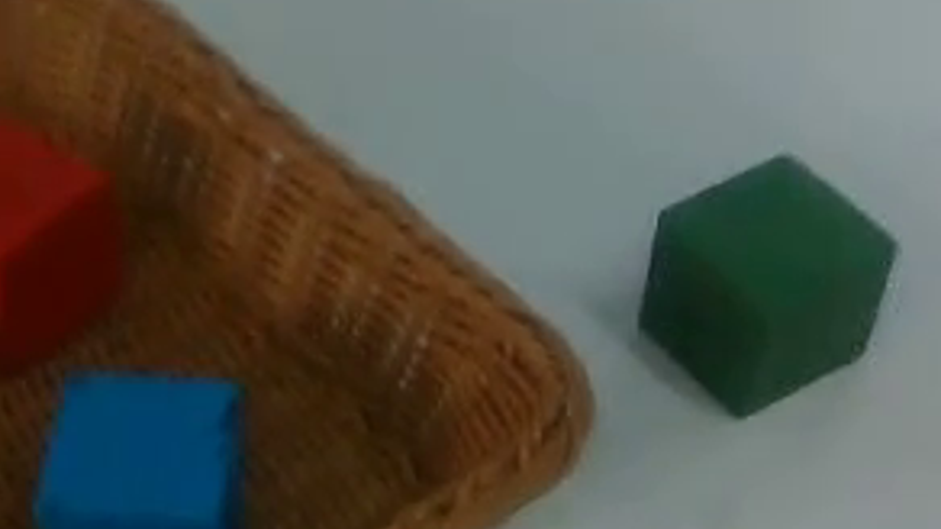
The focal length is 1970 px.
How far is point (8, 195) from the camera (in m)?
0.59
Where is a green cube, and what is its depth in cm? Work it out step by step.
Location: (768, 282)
Edge pixels: (680, 370), (842, 195)
Size in pixels = √((842 - 680)² + (370 - 195)²) = 238 px
True size ≈ 7.0 cm
Depth = focal length · true size / size in pixels = 1970 · 7.0 / 238 = 57.9 cm
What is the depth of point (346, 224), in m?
0.58
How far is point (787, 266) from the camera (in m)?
0.58
